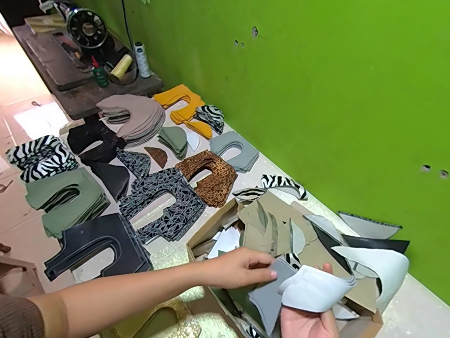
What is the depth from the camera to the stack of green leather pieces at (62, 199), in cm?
60.0
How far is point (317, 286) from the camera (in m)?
0.315
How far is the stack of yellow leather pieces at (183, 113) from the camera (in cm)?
87.8
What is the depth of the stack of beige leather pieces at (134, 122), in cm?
80.0
